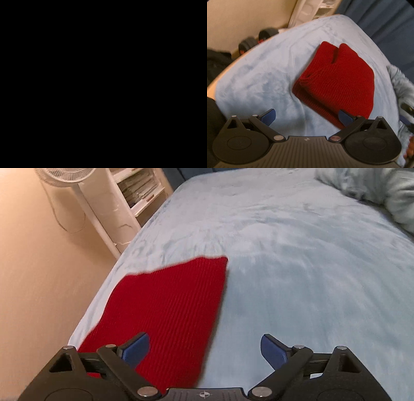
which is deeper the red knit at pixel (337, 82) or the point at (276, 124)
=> the red knit at pixel (337, 82)
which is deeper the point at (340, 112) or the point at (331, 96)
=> the point at (331, 96)
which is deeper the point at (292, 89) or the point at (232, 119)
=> the point at (292, 89)
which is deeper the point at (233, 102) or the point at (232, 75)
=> the point at (232, 75)
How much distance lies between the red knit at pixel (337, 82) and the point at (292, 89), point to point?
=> about 117 mm
